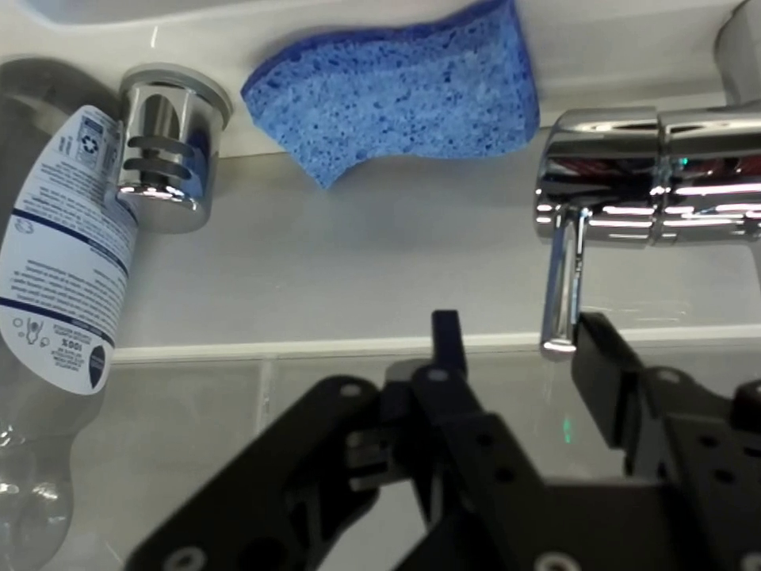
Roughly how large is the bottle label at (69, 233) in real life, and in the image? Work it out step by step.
Actual span ≈ 11.3 cm
Edges: (42, 378), (94, 107)
Span in the image = √((94 − 42)² + (378 − 107)²) = 276 px
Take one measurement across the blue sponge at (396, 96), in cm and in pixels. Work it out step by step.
Actual span ≈ 10.8 cm
Edges: (258, 126), (530, 69)
Span in the image = √((530 − 258)² + (126 − 69)²) = 278 px
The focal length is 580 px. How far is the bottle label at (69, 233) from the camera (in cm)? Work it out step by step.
Depth = focal length × actual span / span in the image = 580 × 11.3 / 276 = 23.7 cm
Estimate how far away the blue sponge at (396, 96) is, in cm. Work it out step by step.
Depth = focal length × actual span / span in the image = 580 × 10.8 / 278 = 22.5 cm
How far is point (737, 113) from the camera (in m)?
0.189
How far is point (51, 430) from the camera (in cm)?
21.4
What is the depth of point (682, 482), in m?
0.087
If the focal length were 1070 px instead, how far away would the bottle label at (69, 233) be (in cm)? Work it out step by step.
Depth = focal length × actual span / span in the image = 1070 × 11.3 / 276 = 43.8 cm
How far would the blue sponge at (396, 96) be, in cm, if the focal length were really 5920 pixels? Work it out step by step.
Depth = focal length × actual span / span in the image = 5920 × 10.8 / 278 = 230.0 cm
